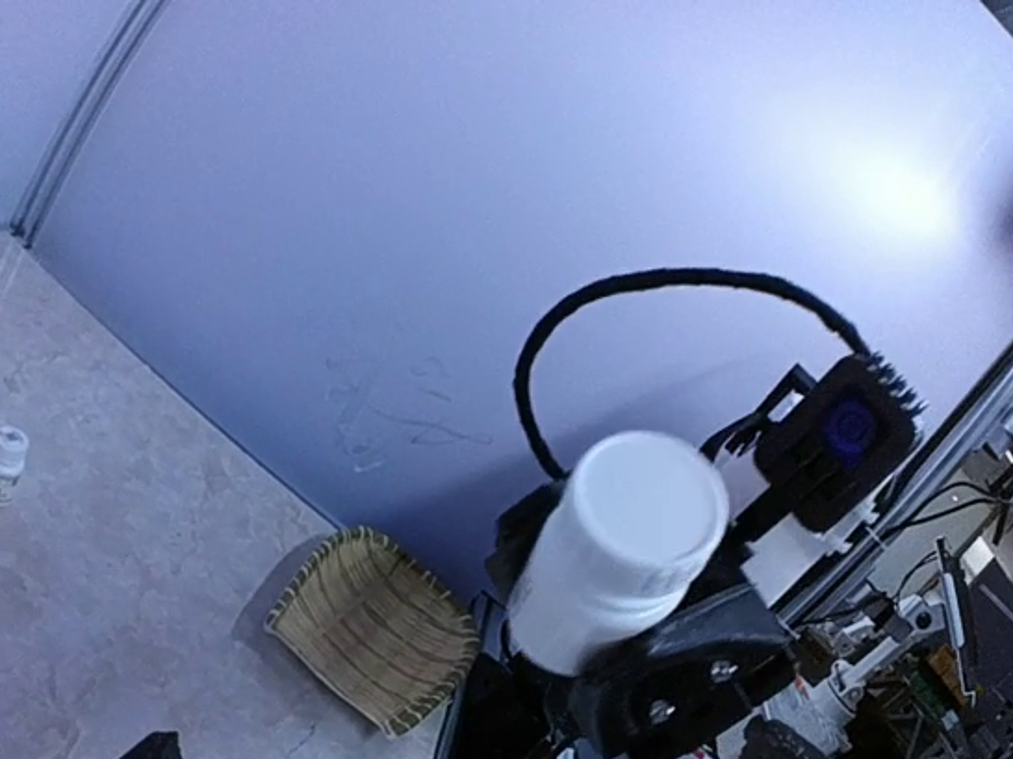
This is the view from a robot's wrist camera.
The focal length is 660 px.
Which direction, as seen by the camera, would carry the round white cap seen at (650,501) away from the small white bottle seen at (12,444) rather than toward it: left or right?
Right
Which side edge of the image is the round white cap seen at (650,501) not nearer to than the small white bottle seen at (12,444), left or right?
Left
